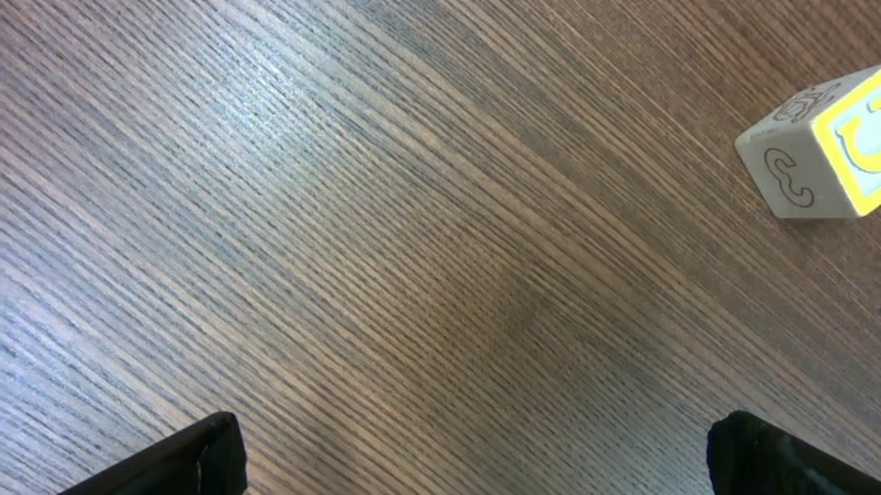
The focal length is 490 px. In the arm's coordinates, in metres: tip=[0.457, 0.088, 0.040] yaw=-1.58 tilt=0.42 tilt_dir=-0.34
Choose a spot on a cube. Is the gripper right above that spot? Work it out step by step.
Cube: pixel (842, 144)
Going straight down, the gripper lands at: (458, 367)
Offset right in the picture: about 0.095 m
Offset up in the picture: about 0.064 m
Picture right, in the arm's axes = (cos(yaw), sin(yaw)) = (cos(-1.58), sin(-1.58)) = (-0.009, -1.000)
Picture up, in the arm's axes = (-sin(yaw), cos(yaw)) = (1.000, -0.009)
Move = offset right * picture right + offset up * picture up = 0.095 * (-0.009, -1.000) + 0.064 * (1.000, -0.009) = (0.063, -0.096) m
New position = tip + move = (0.457, 0.088) + (0.063, -0.096) = (0.520, -0.008) m
Distance to move = sqrt(0.063^2 + (-0.096)^2) = 0.115 m
Lined up (within 0.02 m)? 0.115 >= 0.02, so no
